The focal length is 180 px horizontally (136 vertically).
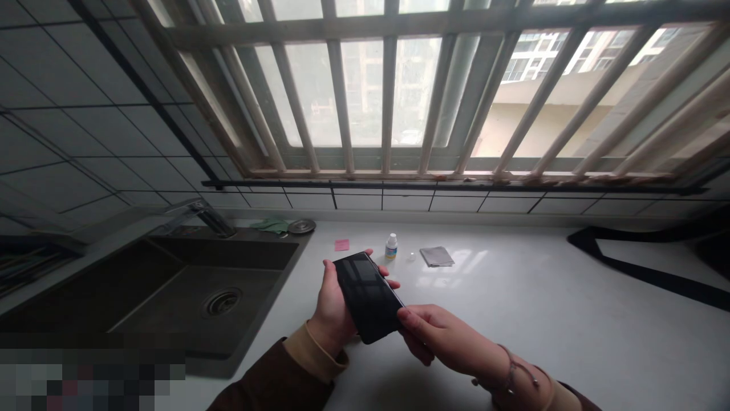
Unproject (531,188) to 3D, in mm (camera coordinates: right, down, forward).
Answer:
(440, -67, 498)

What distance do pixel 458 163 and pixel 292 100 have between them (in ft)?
1.451

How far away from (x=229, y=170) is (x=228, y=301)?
56.7cm

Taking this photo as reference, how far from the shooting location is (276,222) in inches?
22.64

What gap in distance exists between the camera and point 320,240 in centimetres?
63.4

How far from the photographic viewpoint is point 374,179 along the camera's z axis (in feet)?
1.710

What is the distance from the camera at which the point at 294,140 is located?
209.11 inches

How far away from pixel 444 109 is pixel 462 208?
1.992ft

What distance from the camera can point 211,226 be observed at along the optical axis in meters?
0.524

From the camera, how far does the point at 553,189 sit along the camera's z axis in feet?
1.628

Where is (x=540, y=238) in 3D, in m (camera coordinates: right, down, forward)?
(0.503, 0.126, 0.542)

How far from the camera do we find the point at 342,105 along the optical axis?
0.399 m

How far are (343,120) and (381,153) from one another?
13.1 centimetres

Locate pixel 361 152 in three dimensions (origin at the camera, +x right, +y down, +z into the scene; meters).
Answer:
(-0.023, -0.189, 0.481)

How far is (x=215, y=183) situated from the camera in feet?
1.805

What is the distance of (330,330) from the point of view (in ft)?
0.828

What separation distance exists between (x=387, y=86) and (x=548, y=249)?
67.8 cm
